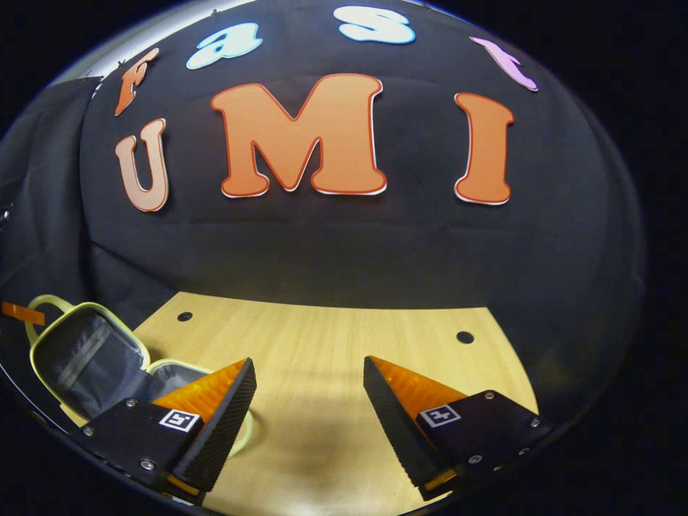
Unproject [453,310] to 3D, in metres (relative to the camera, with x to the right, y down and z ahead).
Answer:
(0.337, 0.173, 0.626)

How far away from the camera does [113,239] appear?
1.762 ft

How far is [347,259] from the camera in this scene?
0.548m

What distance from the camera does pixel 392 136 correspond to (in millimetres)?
381

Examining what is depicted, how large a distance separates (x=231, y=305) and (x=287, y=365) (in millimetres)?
322

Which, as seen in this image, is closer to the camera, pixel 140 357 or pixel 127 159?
pixel 140 357

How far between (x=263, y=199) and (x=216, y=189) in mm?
122

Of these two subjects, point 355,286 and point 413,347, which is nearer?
point 413,347

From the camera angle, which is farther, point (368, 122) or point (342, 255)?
point (342, 255)

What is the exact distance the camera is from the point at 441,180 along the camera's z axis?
42.3 cm

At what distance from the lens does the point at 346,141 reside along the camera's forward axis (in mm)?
392

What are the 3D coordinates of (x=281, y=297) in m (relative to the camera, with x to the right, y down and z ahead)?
(-0.178, 0.128, 0.635)

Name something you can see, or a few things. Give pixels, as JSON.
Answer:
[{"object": "suitcase", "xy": [87, 357]}]

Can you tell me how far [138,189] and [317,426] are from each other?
2.650 feet

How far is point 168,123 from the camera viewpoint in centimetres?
34.3

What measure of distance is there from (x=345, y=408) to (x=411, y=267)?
0.385 meters

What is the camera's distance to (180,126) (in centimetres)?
35.3

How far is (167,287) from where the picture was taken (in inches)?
25.53
